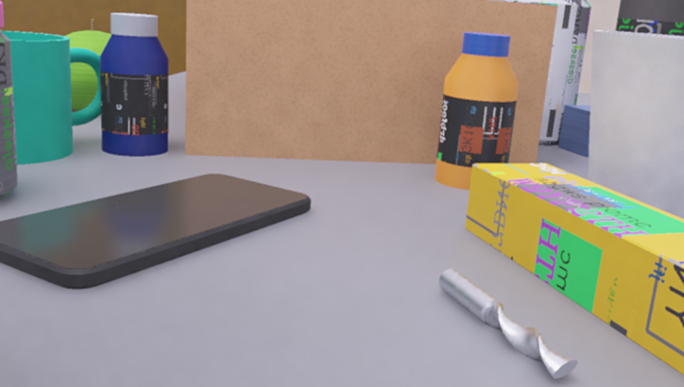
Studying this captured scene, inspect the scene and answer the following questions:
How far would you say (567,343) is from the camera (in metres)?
0.257

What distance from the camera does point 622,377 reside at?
9.26 inches

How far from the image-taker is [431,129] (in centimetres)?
52.8

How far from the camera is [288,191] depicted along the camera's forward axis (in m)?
0.402

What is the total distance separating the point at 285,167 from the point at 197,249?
7.02 inches

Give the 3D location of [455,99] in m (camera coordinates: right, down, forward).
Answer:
(0.072, -0.060, 0.459)

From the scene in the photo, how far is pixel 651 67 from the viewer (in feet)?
1.173

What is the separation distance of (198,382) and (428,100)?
0.347m

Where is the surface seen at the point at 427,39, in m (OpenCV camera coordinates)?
(0.060, -0.109, 0.510)

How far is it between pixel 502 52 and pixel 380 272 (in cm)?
20.5

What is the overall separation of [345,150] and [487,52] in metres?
0.128

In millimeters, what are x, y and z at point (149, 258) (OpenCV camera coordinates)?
(-79, 26, 298)

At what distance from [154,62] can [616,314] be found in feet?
1.116

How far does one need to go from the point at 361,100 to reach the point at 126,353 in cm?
32.0

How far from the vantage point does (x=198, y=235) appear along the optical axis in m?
0.322

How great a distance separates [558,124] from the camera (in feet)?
2.089

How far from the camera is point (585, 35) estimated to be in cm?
62.9

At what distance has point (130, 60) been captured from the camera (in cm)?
47.6
